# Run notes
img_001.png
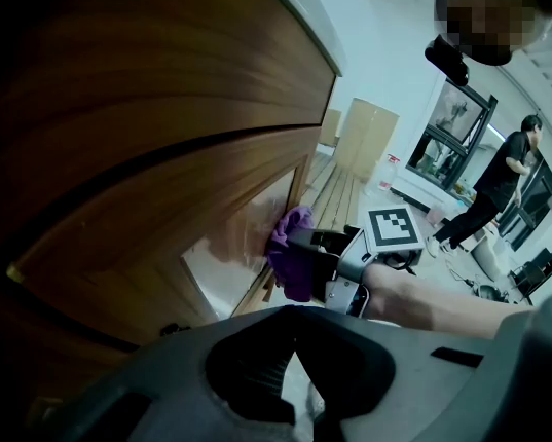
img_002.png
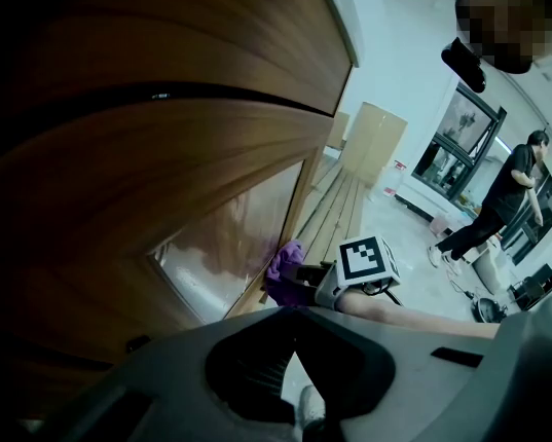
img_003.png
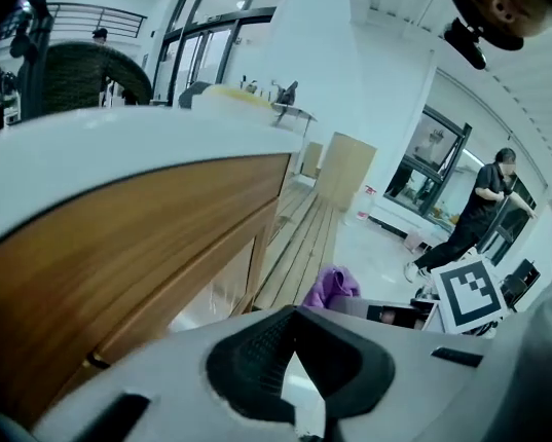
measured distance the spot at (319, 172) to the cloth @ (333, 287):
216.9 cm
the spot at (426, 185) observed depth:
179.2 cm
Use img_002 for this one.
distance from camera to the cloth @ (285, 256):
28.1 cm
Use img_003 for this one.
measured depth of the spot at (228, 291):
23.5 cm
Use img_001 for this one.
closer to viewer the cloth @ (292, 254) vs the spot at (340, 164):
The cloth @ (292, 254)
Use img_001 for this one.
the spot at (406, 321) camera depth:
11.4 cm
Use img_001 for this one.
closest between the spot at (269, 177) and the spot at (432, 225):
The spot at (269, 177)
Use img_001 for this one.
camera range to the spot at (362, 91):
143.7 cm
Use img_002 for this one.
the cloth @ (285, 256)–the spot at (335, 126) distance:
212.1 cm
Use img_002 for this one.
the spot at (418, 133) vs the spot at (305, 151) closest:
The spot at (305, 151)
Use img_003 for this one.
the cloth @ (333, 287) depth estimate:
17.7 cm
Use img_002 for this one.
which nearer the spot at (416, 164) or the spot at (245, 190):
The spot at (245, 190)
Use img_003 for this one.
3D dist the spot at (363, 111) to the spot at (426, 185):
151.7 cm
